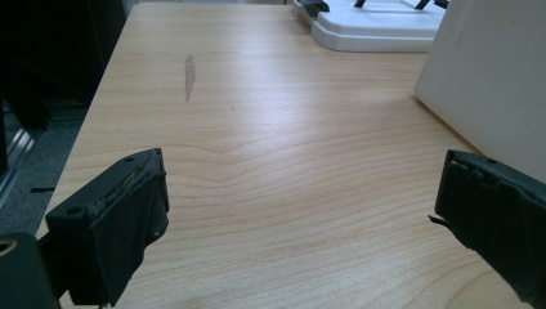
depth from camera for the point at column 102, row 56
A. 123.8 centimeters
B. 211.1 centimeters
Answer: A. 123.8 centimeters
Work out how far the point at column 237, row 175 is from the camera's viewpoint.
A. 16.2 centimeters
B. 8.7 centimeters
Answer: A. 16.2 centimeters
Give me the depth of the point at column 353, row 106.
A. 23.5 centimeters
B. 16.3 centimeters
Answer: A. 23.5 centimeters
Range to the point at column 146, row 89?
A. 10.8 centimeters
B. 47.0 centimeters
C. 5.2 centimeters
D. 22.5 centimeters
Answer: D. 22.5 centimeters
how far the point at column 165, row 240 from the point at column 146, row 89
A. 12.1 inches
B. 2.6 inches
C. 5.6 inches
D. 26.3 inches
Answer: C. 5.6 inches
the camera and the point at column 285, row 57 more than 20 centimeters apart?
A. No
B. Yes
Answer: B. Yes
